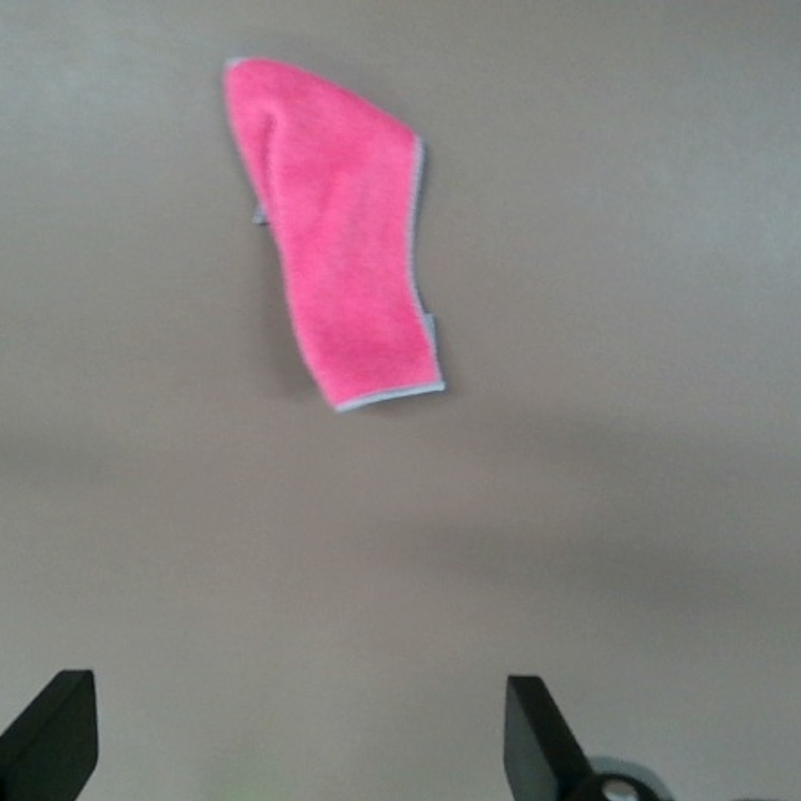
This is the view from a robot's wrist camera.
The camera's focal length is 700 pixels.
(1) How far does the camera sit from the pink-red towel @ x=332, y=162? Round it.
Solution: Roughly 0.44 meters.
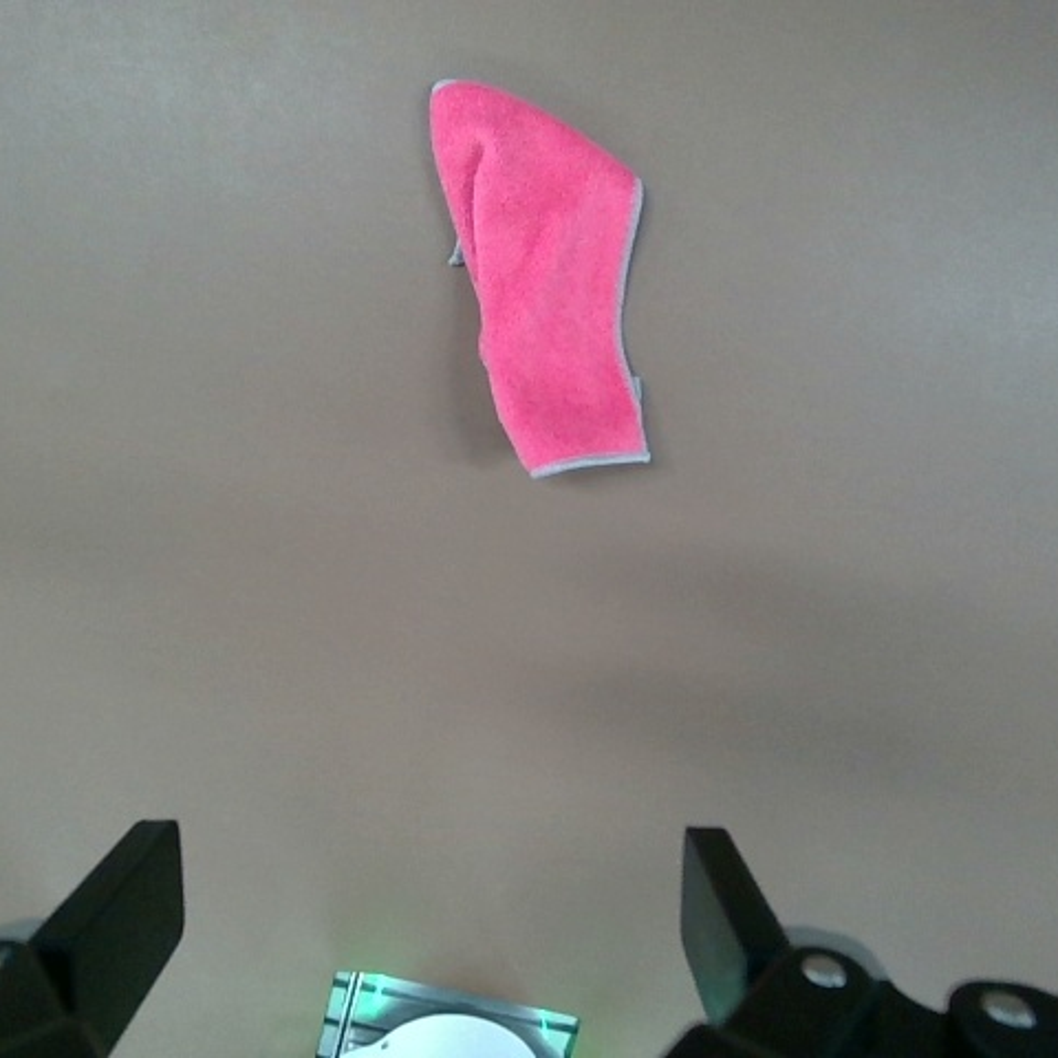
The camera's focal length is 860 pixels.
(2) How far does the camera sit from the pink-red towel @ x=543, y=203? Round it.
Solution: Roughly 0.49 meters.
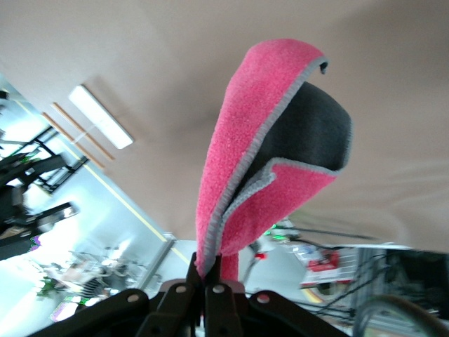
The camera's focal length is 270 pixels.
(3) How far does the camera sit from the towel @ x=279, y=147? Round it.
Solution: Roughly 0.18 meters.
